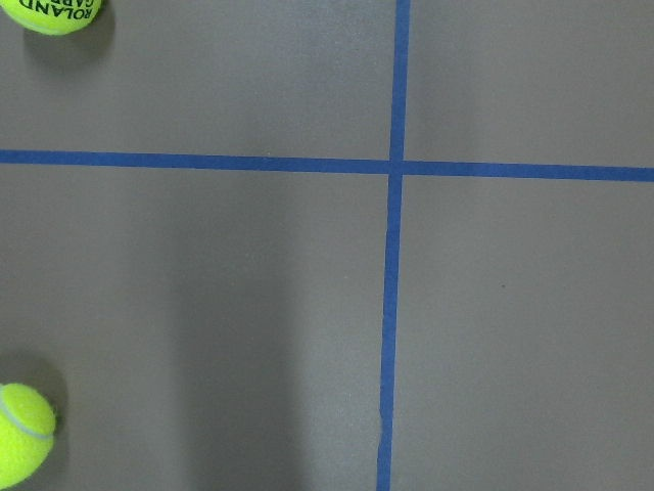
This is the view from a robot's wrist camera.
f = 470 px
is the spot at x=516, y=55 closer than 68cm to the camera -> Yes
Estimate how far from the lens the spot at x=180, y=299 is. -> The spot at x=180, y=299 appears at a camera distance of 35.1cm.
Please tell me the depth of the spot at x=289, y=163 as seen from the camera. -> The distance from the camera to the spot at x=289, y=163 is 34.6cm.
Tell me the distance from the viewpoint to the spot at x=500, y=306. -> The image puts the spot at x=500, y=306 at a depth of 34.6cm.
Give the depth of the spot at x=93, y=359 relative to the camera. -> By my estimate, the spot at x=93, y=359 is 35.4cm from the camera.
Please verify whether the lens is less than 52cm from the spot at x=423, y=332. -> Yes
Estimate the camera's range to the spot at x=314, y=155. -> Relative to the camera, the spot at x=314, y=155 sits at a depth of 34.6cm.
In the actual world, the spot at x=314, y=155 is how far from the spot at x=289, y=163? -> The distance from the spot at x=314, y=155 to the spot at x=289, y=163 is 1.9cm.
